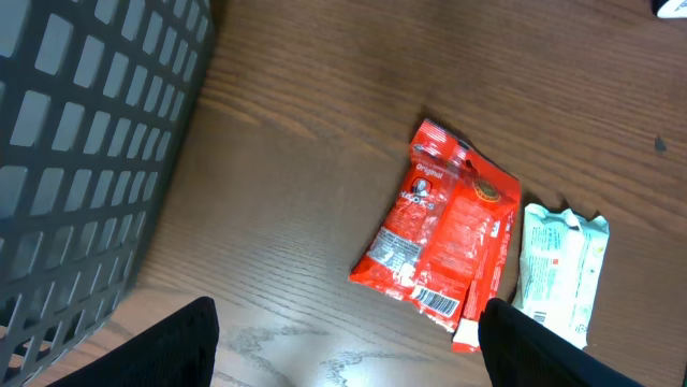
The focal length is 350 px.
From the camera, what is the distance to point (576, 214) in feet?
1.11

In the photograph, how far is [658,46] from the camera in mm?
337

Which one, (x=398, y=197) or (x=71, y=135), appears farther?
(x=398, y=197)

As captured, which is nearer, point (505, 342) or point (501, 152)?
point (505, 342)

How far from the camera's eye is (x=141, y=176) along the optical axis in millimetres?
275

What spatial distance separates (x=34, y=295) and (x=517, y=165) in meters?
0.39

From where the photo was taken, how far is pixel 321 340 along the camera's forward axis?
346mm

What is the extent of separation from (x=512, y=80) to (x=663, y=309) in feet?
0.88

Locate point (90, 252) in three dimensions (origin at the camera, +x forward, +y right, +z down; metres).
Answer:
(0.239, -0.177, 0.040)

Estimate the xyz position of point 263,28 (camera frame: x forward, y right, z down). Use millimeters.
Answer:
(345, -82, -164)

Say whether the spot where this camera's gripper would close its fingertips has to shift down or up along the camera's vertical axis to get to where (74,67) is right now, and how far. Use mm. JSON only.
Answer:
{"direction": "up", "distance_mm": 97}

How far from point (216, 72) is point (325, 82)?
0.11m

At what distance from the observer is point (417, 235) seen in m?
0.31

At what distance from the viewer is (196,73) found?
31.8 centimetres

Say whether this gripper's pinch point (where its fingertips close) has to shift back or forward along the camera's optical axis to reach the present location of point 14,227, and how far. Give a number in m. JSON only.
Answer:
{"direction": "forward", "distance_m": 0.074}

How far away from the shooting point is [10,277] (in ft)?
0.58

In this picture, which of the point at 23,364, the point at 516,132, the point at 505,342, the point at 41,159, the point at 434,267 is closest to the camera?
the point at 505,342

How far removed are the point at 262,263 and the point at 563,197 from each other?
0.30m

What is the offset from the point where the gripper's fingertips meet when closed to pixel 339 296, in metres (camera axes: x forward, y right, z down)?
(0.250, -0.005, 0.067)

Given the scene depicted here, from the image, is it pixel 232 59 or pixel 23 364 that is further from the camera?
pixel 232 59

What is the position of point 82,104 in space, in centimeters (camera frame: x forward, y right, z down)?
(18.5, -14.2, -4.8)

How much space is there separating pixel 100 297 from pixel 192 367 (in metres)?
0.25

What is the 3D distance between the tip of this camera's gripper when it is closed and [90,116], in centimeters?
19.0

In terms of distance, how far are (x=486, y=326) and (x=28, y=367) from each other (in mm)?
271

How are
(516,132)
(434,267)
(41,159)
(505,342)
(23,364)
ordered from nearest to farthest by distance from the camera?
1. (505,342)
2. (41,159)
3. (23,364)
4. (434,267)
5. (516,132)

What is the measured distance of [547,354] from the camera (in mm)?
65

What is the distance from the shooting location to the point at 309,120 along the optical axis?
0.34m
